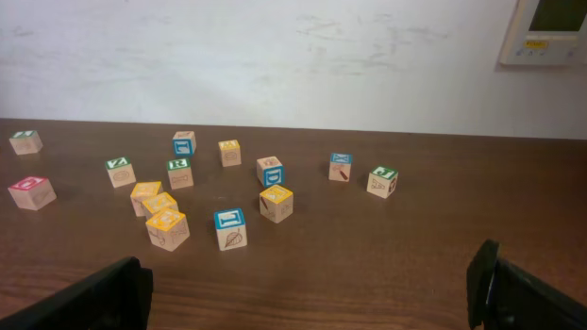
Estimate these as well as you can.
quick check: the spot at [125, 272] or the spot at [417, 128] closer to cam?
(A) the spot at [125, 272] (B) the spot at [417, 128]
(A)

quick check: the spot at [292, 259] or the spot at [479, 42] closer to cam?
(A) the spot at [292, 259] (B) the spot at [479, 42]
(A)

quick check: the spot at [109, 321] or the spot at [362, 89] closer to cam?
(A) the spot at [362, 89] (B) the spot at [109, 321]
(B)

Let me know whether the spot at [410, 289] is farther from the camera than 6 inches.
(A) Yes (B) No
(A)

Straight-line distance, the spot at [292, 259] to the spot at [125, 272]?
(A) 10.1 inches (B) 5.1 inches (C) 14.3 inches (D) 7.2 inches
(A)

